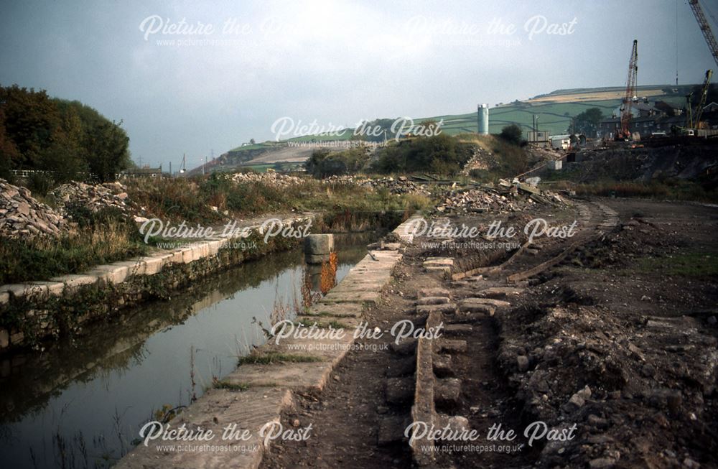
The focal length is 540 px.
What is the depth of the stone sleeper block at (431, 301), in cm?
661.3
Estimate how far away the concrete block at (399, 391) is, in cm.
409.8
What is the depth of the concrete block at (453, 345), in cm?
498.4
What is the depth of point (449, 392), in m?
3.945
